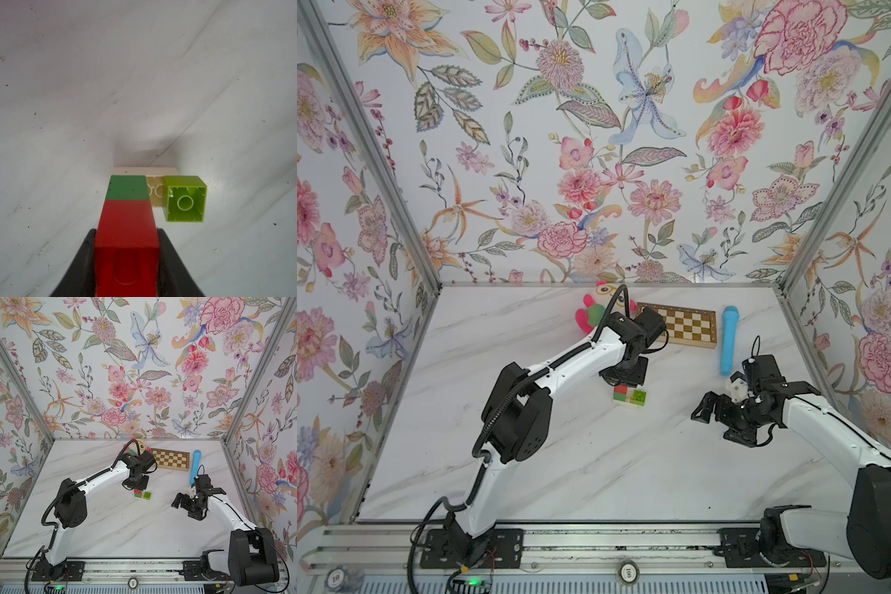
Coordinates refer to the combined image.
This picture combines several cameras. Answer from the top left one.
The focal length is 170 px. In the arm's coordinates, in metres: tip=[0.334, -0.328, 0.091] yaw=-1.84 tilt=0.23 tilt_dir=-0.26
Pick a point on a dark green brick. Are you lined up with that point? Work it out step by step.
Dark green brick: pixel (127, 187)
Going straight down, the gripper lands at: (128, 239)
Gap right in the image ~ 0.000 m
Gap up in the image ~ 0.016 m
Image right, in the arm's axes = (cos(yaw), sin(yaw)) = (cos(-1.84), sin(-1.84)) = (-0.266, -0.964)
Image up, in the arm's axes = (-sin(yaw), cos(yaw)) = (0.964, -0.266)
Move = gap right * image right + gap up * image up = 0.000 * (-0.266, -0.964) + 0.016 * (0.964, -0.266) = (0.015, -0.004) m
Goal = tip + move = (0.334, -0.328) + (0.015, -0.004) = (0.349, -0.332) m
Length of the move = sqrt(0.015**2 + (-0.004)**2) = 0.016 m
Lined up (within 0.02 m)? 0.016 < 0.02, so yes
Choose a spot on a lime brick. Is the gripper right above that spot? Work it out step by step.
Lime brick: pixel (185, 198)
Going straight down, the gripper lands at: (128, 239)
Gap right in the image ~ 0.047 m
Gap up in the image ~ 0.000 m
Image right, in the arm's axes = (cos(yaw), sin(yaw)) = (cos(-1.84), sin(-1.84)) = (-0.266, -0.964)
Image up, in the arm's axes = (-sin(yaw), cos(yaw)) = (0.964, -0.266)
Move = gap right * image right + gap up * image up = 0.047 * (-0.266, -0.964) + 0.000 * (0.964, -0.266) = (-0.013, -0.045) m
Goal = tip + move = (0.334, -0.328) + (-0.013, -0.045) = (0.321, -0.373) m
Length of the move = sqrt((-0.013)**2 + (-0.045)**2) = 0.047 m
Lined up (within 0.02 m)? 0.047 >= 0.02, so no
